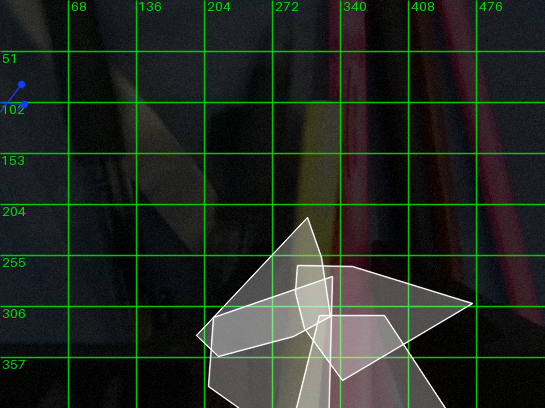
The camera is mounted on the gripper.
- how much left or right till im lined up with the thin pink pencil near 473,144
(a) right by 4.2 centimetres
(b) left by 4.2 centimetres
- (a) right by 4.2 centimetres
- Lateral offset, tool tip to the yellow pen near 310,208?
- left by 0.5 centimetres
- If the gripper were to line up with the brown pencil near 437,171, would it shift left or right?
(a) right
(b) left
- (a) right
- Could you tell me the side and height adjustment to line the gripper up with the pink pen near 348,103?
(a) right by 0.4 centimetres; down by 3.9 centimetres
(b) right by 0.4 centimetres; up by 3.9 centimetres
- (b) right by 0.4 centimetres; up by 3.9 centimetres
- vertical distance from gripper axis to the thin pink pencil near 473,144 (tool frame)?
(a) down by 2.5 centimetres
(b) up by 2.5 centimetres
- (b) up by 2.5 centimetres
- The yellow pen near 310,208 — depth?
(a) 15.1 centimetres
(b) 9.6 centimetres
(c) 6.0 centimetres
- (b) 9.6 centimetres
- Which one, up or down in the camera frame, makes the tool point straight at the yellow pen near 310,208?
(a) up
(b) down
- (a) up
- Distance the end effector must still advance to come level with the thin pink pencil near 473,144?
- 1.8 centimetres
